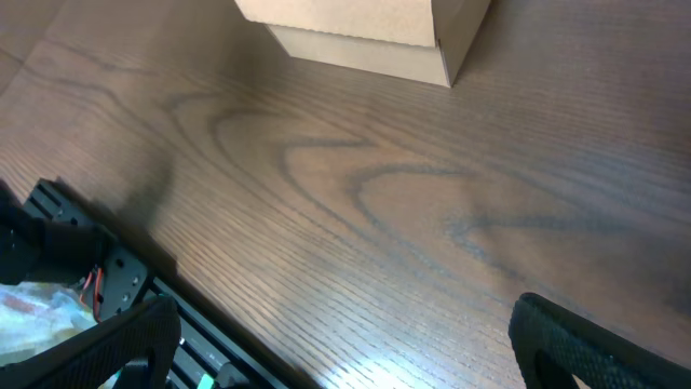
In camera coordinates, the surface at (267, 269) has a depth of 0.323 metres.
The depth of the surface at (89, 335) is 0.071 metres.
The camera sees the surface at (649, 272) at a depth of 0.215 metres.
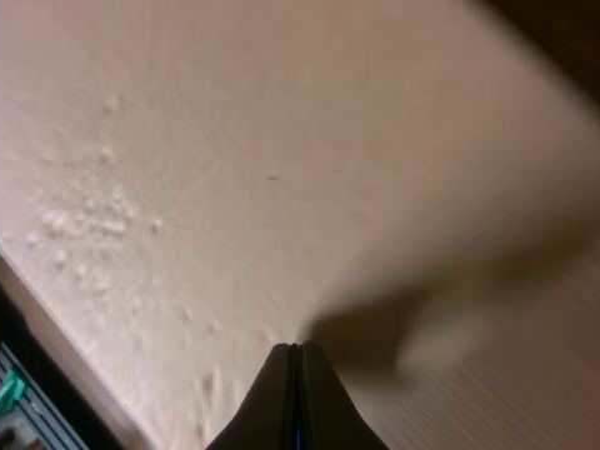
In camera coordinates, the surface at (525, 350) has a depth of 0.195 metres.
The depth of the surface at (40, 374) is 0.371 metres.
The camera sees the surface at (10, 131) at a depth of 0.116 metres.
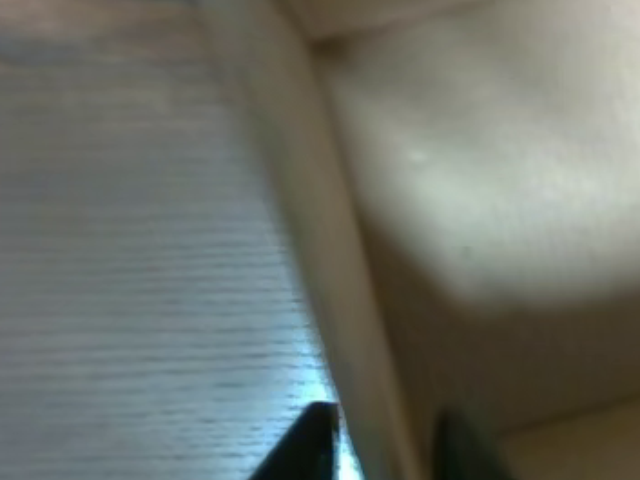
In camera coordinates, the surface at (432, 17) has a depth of 0.156 metres.
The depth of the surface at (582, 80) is 0.158 metres.
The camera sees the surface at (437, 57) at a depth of 0.159 metres.
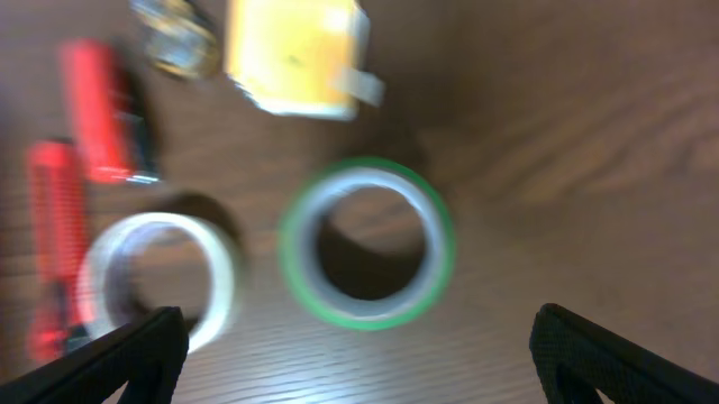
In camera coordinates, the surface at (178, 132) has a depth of 0.255 metres.
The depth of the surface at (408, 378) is 0.227 metres.
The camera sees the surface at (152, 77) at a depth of 0.261 metres.
